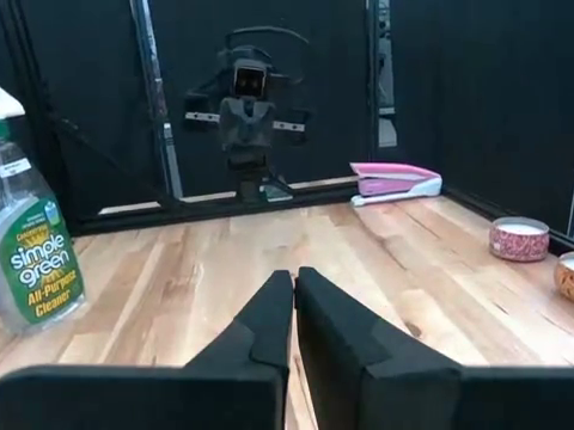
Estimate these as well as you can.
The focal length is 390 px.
How far away does the spot at x=318, y=321 sit from the point where this was shot, in cm? Return JSON. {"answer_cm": 8.1}
Estimate the true distance between the spot at x=25, y=115 and the spot at x=567, y=61. (in cm) Return JSON. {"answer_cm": 180.0}
Is the separation between the spot at x=567, y=61 and the camera under 100 centimetres? Return JSON. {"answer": false}
So how far away from us is the spot at x=343, y=346 in this picture, in cm? Return JSON. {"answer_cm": 6.7}
What's the distance from my viewpoint to the spot at x=524, y=198, in cm? Return JSON. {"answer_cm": 171.0}
